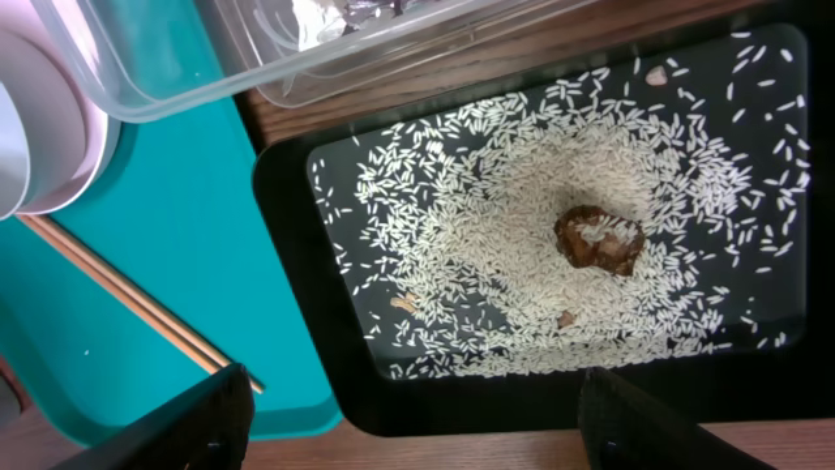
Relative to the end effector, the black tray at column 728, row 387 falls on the right.
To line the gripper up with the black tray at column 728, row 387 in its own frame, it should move 17.0 centimetres to the right and 9.9 centimetres down.
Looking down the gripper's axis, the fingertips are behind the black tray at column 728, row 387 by 10.2 centimetres.
